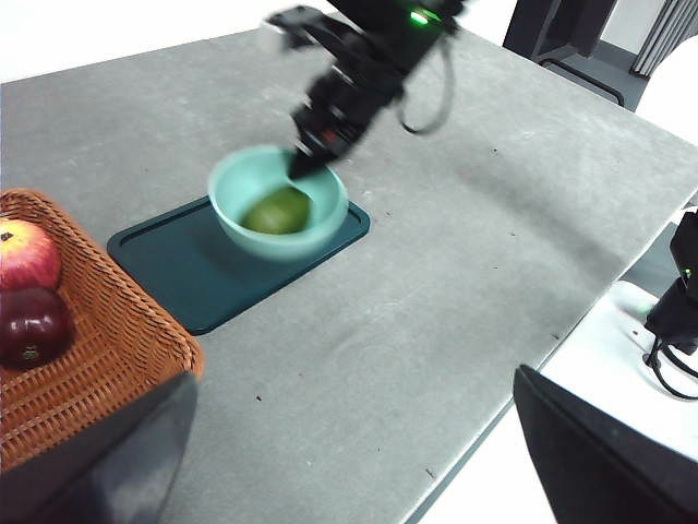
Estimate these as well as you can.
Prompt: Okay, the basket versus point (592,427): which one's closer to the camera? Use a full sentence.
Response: Of the basket and point (592,427), the shallower in depth is point (592,427).

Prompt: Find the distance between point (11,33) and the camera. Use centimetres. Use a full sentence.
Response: Looking through the camera, point (11,33) is about 66.1 centimetres away.

